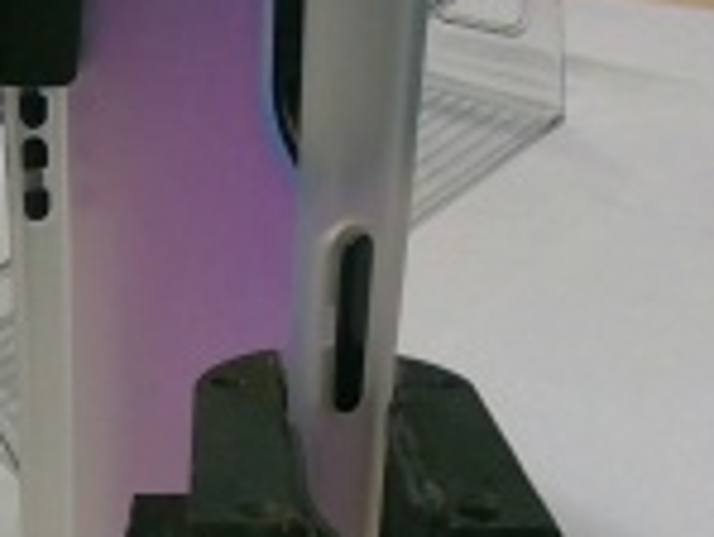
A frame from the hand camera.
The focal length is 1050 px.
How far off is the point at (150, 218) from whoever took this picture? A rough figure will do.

0.12m

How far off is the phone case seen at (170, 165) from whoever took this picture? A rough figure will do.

0.12m

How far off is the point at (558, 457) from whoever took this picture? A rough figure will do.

0.28m

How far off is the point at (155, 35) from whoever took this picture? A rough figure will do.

0.11m

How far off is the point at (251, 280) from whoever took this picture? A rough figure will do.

0.12m

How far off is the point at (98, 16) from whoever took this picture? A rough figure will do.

0.12m

